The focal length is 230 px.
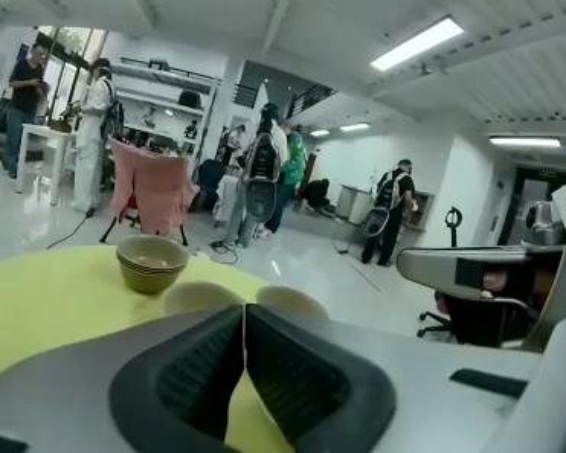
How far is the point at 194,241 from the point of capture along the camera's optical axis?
228.4cm

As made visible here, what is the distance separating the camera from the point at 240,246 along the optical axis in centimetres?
260.9

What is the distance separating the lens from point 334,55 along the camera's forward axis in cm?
307.2

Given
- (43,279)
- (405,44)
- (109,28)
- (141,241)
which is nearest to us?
(43,279)

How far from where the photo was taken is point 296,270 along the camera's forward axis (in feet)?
8.275

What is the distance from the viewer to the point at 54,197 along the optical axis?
5.628 feet

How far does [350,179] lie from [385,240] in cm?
240.4

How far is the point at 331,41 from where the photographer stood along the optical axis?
2.702 metres

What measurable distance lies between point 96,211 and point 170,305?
2.547 meters

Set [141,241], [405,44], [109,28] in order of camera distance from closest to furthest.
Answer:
[141,241]
[405,44]
[109,28]

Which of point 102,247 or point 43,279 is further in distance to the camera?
point 102,247

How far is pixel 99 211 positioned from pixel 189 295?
2533 mm

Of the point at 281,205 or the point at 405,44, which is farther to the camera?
the point at 281,205

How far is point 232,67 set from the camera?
3185 mm

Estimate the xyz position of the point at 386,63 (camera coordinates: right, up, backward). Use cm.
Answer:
(131.5, 187.6, -230.5)

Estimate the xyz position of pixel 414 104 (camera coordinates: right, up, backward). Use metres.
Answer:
(2.635, 2.257, -3.943)

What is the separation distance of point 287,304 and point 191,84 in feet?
11.674

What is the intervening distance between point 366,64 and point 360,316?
3.525 metres

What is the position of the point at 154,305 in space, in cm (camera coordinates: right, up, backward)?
(-18.4, -12.3, -30.6)

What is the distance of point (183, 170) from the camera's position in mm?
1417

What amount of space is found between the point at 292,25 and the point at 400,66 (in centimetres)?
171.5

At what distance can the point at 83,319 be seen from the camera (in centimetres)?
22.3

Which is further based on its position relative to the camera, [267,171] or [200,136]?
[200,136]
